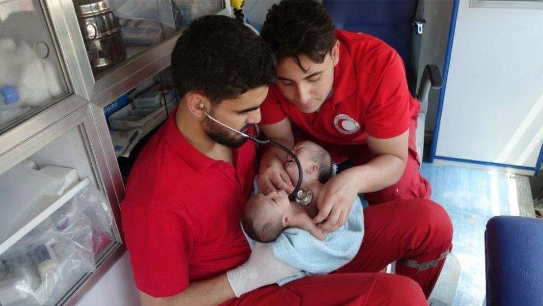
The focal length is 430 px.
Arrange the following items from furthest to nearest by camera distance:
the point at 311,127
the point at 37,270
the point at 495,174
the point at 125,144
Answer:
1. the point at 495,174
2. the point at 311,127
3. the point at 125,144
4. the point at 37,270

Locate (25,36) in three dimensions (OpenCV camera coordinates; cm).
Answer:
(-52, -24, 91)

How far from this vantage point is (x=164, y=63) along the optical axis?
4.23 ft

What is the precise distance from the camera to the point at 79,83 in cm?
95

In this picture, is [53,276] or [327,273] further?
[327,273]

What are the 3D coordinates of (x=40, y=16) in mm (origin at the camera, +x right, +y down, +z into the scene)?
(-470, -277, 874)

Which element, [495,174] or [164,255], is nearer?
[164,255]

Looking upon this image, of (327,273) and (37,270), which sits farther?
(327,273)

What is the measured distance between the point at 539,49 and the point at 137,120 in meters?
1.94

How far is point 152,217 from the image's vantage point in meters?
1.03

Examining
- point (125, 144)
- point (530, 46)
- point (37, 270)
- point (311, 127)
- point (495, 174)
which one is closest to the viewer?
point (37, 270)

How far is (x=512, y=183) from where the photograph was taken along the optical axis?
2432 millimetres

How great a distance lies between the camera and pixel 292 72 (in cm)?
125

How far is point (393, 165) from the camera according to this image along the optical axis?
143 cm

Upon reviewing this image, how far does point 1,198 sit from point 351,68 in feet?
3.47

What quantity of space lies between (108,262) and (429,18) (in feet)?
7.07

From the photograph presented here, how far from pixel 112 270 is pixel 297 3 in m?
0.92

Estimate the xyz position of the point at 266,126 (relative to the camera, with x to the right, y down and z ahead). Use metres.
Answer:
(-0.02, -0.10, 1.55)

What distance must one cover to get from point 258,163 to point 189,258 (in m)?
0.43

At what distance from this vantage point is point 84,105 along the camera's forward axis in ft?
3.20

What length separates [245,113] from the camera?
112 cm

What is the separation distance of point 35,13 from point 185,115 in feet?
1.33

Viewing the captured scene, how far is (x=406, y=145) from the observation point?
1.48 metres
